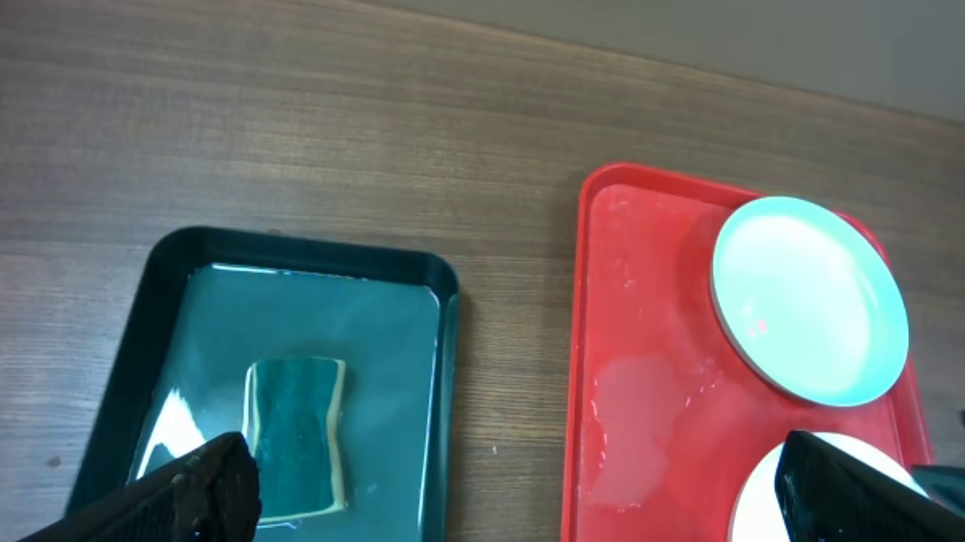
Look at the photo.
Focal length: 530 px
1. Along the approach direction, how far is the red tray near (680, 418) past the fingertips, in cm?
22.7 centimeters
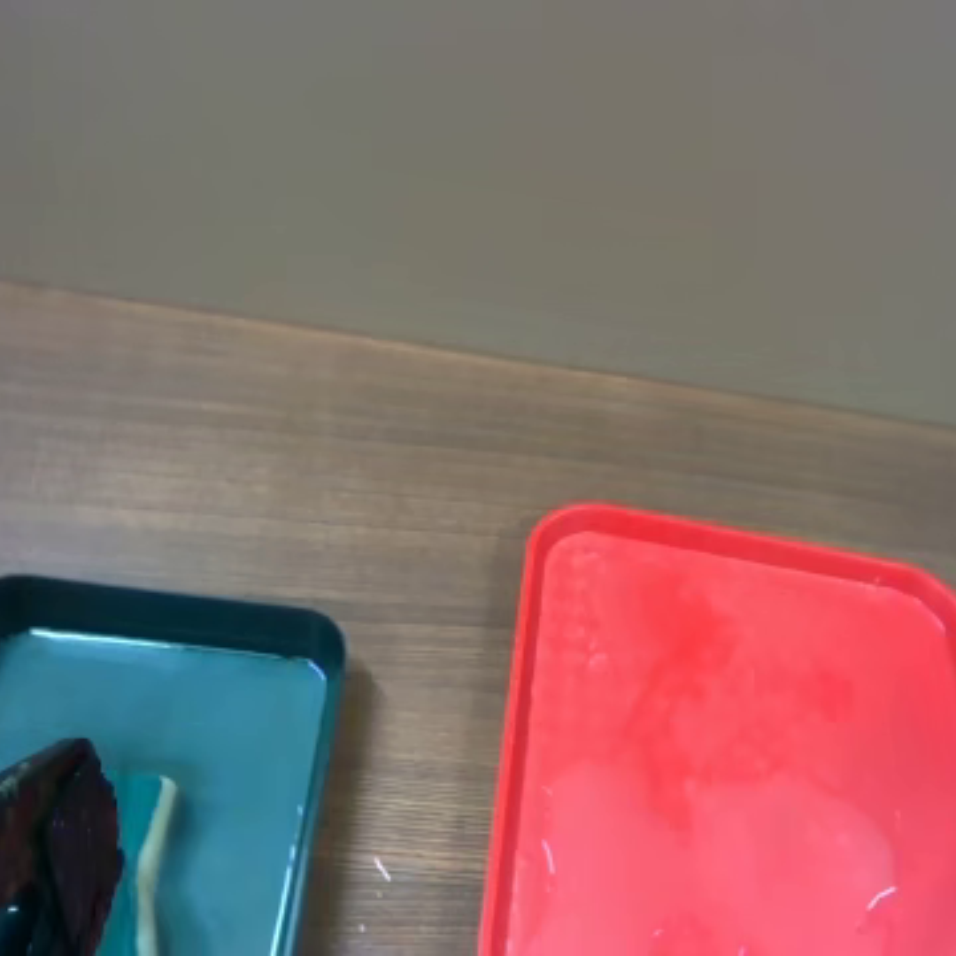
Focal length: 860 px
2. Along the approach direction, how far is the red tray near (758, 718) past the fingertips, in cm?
31.3 centimeters
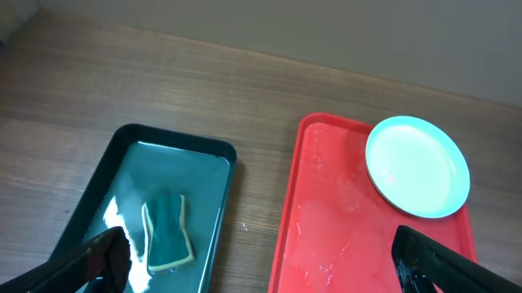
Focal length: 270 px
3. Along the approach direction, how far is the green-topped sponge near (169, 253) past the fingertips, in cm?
16.5 centimeters
